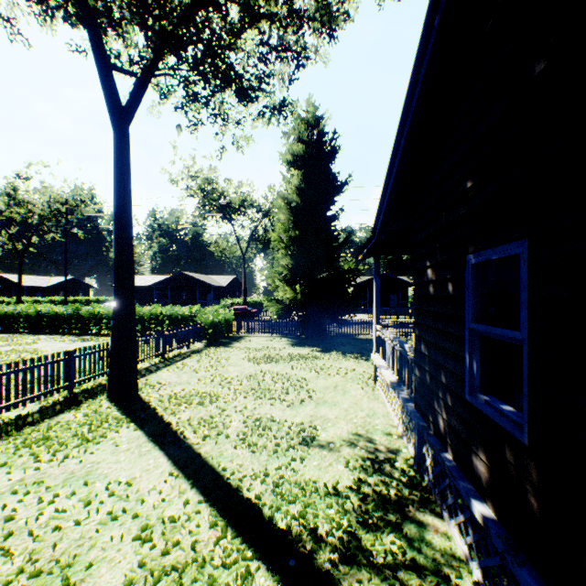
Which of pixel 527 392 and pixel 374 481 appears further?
pixel 374 481

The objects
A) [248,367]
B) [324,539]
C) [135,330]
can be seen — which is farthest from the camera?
[248,367]

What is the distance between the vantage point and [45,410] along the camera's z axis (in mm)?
7754

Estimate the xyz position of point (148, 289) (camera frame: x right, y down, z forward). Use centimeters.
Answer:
(-2662, -59, 5409)

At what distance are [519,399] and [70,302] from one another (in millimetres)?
69566

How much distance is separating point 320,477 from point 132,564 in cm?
282

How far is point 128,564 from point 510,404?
5913mm

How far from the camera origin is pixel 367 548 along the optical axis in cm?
352

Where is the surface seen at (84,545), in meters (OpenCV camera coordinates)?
(-2.57, 3.12, 3.62)

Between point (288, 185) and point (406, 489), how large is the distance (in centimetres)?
1824

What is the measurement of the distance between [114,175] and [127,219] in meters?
1.38

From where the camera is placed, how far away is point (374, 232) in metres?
6.44

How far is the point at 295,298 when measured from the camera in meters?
18.9

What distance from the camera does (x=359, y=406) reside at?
8188 millimetres

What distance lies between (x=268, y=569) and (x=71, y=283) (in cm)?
7875

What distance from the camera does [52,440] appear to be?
6160 mm

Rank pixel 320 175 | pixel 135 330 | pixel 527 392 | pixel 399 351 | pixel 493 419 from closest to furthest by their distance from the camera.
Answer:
pixel 527 392
pixel 493 419
pixel 399 351
pixel 135 330
pixel 320 175

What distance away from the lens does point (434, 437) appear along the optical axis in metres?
4.21

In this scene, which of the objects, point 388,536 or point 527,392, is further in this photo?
point 388,536

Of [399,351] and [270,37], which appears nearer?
[399,351]

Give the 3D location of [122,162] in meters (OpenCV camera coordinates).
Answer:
(-5.19, -3.96, 8.90)

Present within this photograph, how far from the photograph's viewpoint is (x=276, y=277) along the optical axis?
2067 cm

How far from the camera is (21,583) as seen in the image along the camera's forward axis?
3.14 metres
